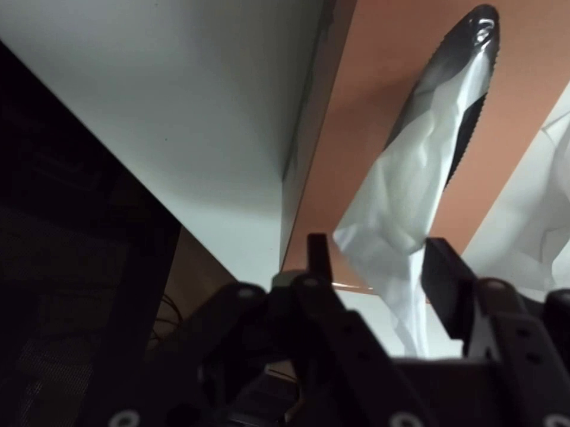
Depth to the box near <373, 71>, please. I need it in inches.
I'd say 8.2 in.
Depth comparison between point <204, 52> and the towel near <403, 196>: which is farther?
I think point <204, 52>.
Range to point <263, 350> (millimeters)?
Approximately 118 mm.
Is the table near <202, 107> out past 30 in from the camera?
No.
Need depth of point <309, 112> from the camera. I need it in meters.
0.281 m or so.
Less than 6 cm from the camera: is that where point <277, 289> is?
No.
